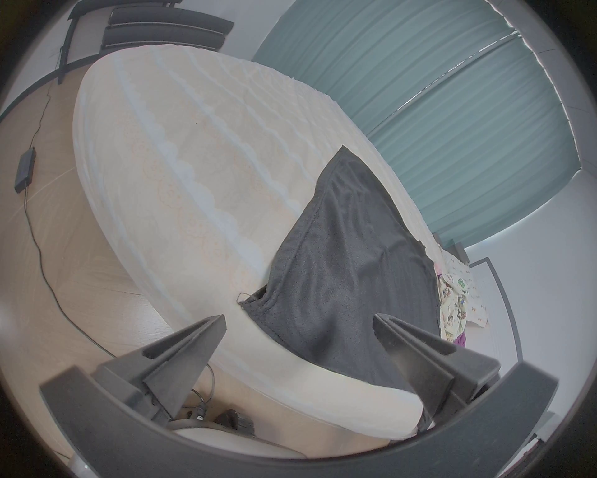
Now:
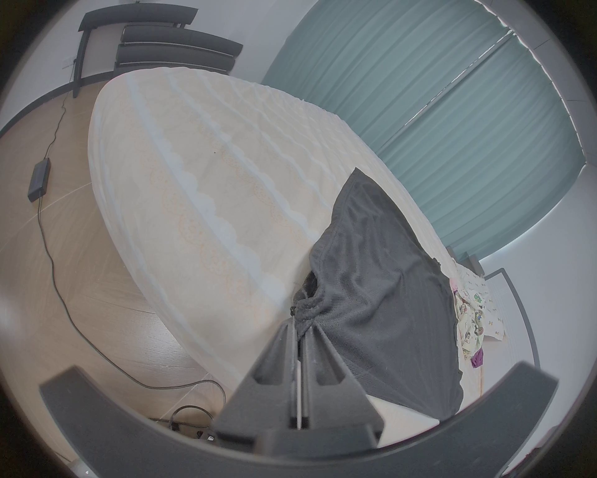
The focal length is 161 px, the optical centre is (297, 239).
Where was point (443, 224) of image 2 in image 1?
[430, 211]
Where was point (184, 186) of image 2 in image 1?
[165, 154]
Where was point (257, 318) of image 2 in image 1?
[233, 281]
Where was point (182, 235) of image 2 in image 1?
[160, 200]
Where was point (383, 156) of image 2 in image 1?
[373, 139]
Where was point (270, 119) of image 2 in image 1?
[256, 94]
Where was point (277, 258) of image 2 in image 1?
[255, 223]
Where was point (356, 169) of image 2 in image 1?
[343, 147]
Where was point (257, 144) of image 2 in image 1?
[240, 116]
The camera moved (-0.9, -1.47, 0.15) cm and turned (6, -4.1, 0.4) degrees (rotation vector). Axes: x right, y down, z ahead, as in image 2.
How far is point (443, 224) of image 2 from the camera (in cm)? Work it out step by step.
Same point in image 1: (430, 211)
Lens distortion: too large to triangulate
Depth ≈ 132.1 cm
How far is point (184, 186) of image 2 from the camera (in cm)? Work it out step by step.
Same point in image 1: (165, 154)
Lens distortion: too large to triangulate
Depth ≈ 11.6 cm
